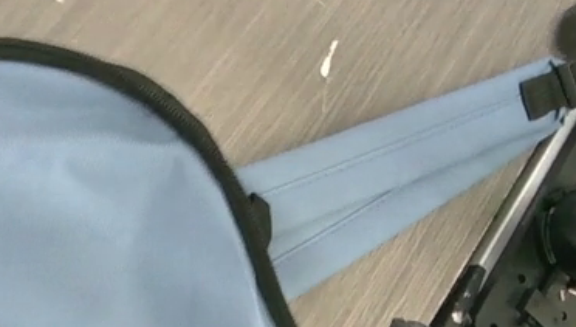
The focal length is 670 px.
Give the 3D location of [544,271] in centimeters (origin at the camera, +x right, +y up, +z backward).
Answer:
(16.5, -7.2, -45.4)

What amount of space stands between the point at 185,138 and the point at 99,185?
0.121 ft

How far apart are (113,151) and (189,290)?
0.199 ft

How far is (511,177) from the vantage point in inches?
18.70

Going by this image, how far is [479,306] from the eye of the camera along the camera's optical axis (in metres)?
0.43

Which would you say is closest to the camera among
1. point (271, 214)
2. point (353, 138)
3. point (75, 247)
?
point (75, 247)

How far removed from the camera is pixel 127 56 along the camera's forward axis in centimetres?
37.8

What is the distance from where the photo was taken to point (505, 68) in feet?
1.62

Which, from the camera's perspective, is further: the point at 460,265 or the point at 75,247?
the point at 460,265

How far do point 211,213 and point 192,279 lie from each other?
1.05 inches

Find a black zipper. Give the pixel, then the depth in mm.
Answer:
(267, 278), 255 mm

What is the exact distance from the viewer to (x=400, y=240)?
42.7 cm

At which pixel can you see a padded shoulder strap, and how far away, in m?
(412, 169), 0.427 m

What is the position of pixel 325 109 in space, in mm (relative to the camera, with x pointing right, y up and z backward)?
(22, 32, -425)

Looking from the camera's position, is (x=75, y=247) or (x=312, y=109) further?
(x=312, y=109)

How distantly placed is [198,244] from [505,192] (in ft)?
0.92

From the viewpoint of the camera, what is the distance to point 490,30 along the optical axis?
496mm

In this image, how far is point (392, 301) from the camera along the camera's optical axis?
16.27 inches

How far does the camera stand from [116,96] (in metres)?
0.26
